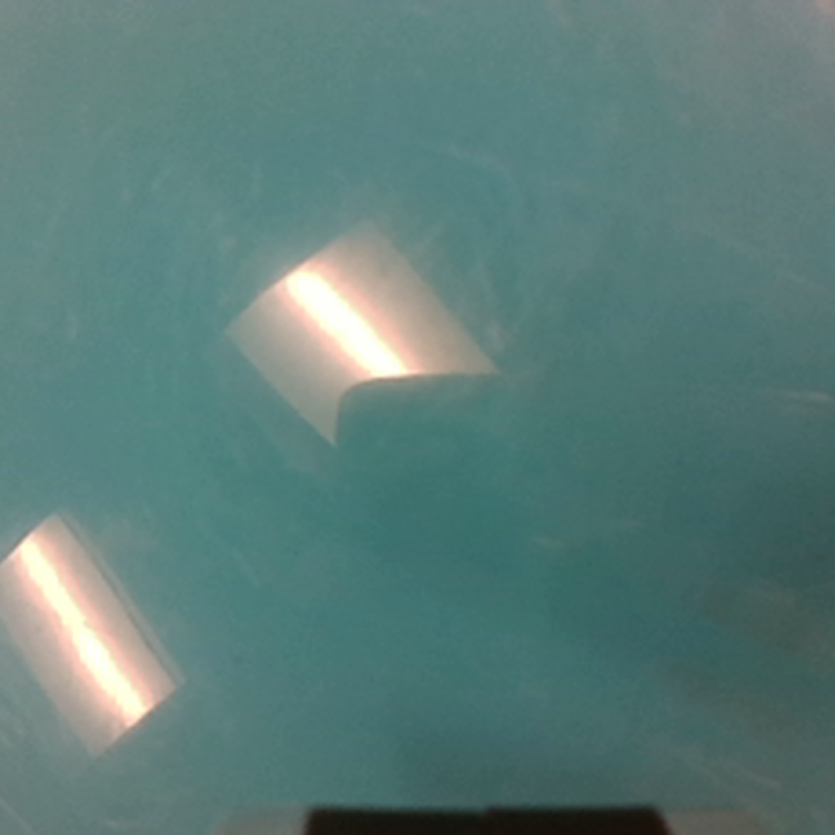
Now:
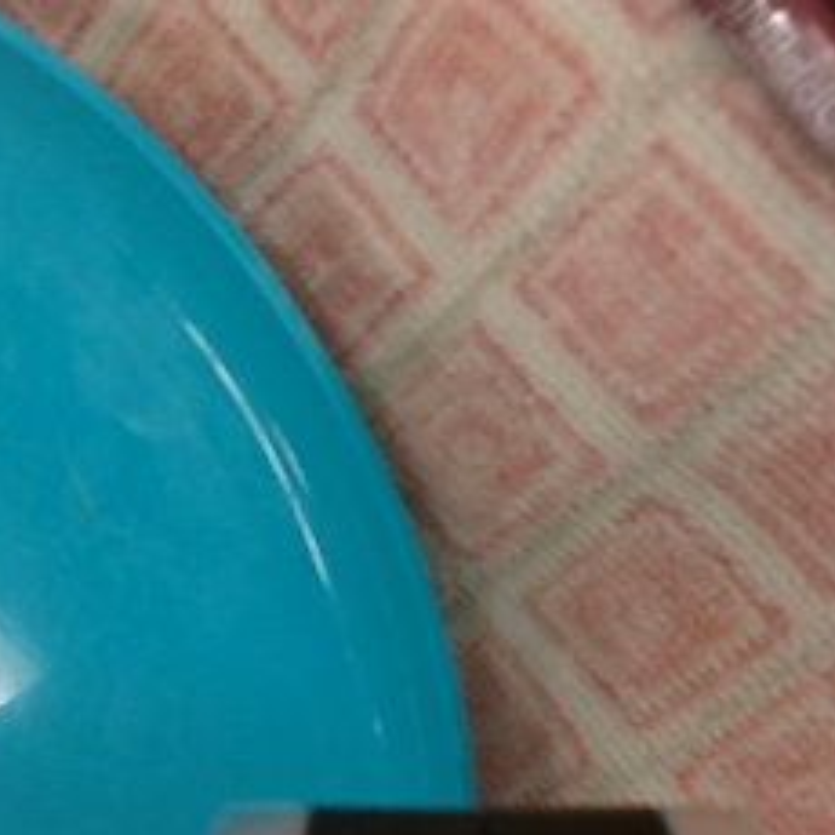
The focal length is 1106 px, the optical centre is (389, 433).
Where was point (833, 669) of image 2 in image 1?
out of view
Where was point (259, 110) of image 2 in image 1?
out of view
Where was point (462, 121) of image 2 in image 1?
out of view
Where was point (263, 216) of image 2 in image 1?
out of view
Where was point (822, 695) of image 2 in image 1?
out of view
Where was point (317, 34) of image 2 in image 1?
out of view
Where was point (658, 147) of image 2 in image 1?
out of view
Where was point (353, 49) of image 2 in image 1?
out of view
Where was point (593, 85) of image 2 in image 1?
out of view
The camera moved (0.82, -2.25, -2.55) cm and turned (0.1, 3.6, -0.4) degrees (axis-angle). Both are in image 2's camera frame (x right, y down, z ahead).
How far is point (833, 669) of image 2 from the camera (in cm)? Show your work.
In image 1: out of view, so can't triangulate
Depth by eye ~ 9.4 cm
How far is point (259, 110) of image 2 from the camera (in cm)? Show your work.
In image 1: out of view, so can't triangulate
Depth by eye ~ 11.1 cm
